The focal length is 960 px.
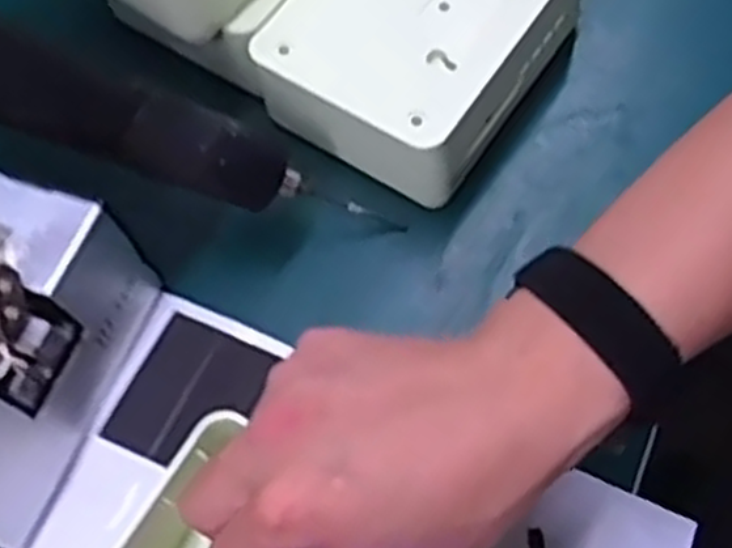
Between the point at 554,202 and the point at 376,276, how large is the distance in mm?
91

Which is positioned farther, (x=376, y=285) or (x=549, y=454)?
(x=376, y=285)

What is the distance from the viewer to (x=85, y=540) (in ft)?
1.366

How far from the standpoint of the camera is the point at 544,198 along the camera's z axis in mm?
451

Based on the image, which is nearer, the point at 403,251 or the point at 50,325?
the point at 50,325

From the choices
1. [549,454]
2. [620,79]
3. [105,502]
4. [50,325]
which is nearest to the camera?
[549,454]

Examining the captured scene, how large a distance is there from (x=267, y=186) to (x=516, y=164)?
121 millimetres

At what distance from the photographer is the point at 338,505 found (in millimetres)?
295

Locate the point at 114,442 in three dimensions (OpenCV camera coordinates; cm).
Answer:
(-10.1, 6.9, 42.6)

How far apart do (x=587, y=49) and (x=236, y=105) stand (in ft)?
0.587

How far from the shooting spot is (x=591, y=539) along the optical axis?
1.265 feet

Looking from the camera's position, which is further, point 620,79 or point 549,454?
point 620,79

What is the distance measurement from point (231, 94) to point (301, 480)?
24.6cm

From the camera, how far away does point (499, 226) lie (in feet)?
1.473

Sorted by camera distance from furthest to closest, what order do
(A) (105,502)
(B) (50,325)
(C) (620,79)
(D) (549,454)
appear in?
(C) (620,79) > (A) (105,502) > (B) (50,325) > (D) (549,454)

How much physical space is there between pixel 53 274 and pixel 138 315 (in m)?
0.073

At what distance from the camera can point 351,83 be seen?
0.423 m

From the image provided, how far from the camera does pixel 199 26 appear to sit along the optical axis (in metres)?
0.426

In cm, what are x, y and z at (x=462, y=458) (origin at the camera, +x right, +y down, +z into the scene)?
(3.0, 5.6, 29.6)

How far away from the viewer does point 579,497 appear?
391 mm

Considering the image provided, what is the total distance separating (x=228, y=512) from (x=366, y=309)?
0.439 ft

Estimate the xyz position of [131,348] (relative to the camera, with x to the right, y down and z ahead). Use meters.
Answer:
(-0.098, 0.032, 0.443)

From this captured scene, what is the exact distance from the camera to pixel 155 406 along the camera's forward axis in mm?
430
